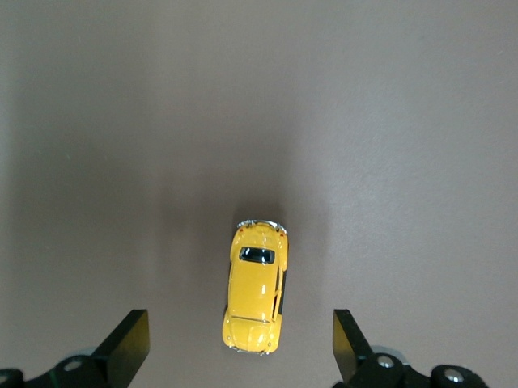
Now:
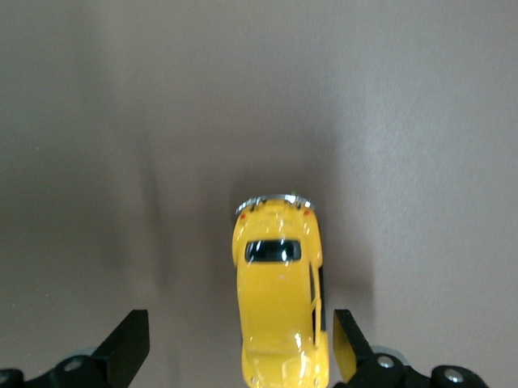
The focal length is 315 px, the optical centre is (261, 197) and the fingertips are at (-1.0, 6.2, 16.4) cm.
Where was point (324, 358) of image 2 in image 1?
[277, 330]
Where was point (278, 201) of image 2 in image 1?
[265, 224]
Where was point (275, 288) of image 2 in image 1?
[254, 280]
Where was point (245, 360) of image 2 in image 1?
[226, 324]
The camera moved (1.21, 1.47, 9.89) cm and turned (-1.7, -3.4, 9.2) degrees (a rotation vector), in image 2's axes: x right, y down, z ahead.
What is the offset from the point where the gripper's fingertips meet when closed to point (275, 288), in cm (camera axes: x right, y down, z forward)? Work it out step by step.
In image 1: (254, 280)
Lens distortion: small
With the camera's turn undone = (254, 280) rotated by (1.7, 3.4, -9.2) degrees = (285, 269)
Parallax in y = 269 - 288 = -19 px
Pixels from centre = 269 - 197 = 72 px
Depth = (focal length * move down - pixels from centre * move ahead) / parallax = (315 * 1.47 - 72 * 9.89) / (-19) = (463.05 - 712.08) / (-19) = -249.03 / (-19) = 13.1 cm
Right of the camera = (x - centre x) * depth / focal length = (275 - 261) * 13.1 / 315 = 0.6 cm
Down from the camera = (y - centre y) * depth / focal length = (288 - 197) * 13.1 / 315 = 3.8 cm
From the fingertips = (right, down, depth) - fingertips = (0.6, 3.8, 13.1) - (-1.0, 6.2, 16.4) = (1.6, -2.4, -3.3) cm
Between the fingers? no
